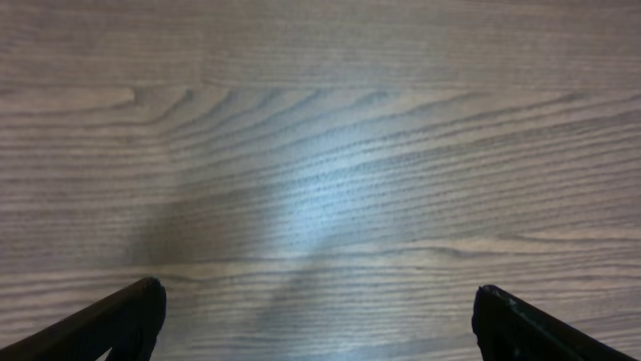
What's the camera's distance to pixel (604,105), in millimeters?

290 millimeters

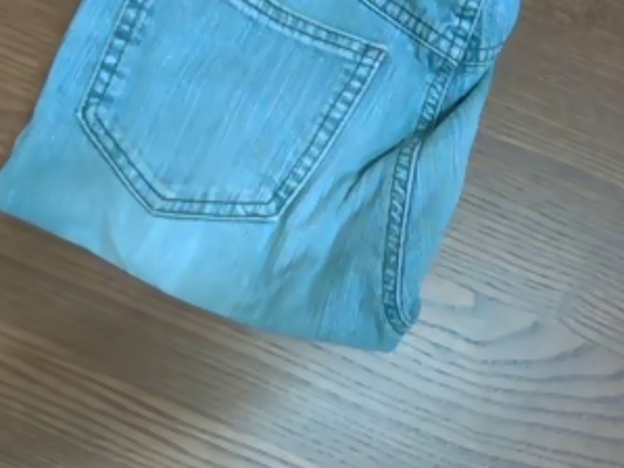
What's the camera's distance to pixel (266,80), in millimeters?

347 millimeters

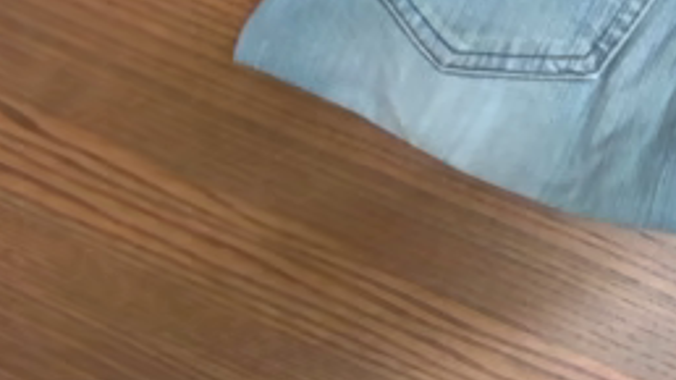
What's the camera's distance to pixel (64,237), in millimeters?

418 millimeters

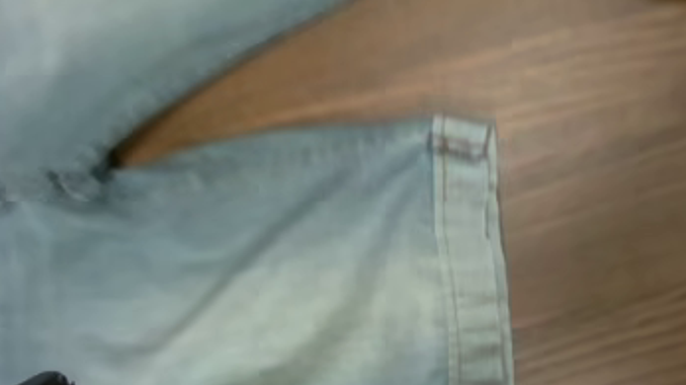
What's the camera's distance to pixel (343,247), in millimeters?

408 millimeters

